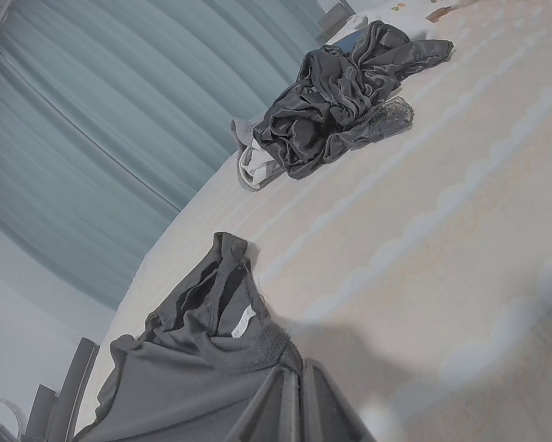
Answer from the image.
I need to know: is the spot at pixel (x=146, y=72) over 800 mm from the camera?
yep
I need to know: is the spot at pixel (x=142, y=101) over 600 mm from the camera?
yep
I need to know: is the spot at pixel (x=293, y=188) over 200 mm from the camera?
yep
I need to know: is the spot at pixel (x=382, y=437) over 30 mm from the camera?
yep
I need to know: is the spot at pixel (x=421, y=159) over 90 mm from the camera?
yep
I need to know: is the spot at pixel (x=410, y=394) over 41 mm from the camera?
yep
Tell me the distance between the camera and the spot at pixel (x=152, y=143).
1433 mm
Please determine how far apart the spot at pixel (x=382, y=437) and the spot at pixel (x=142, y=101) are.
1795 mm
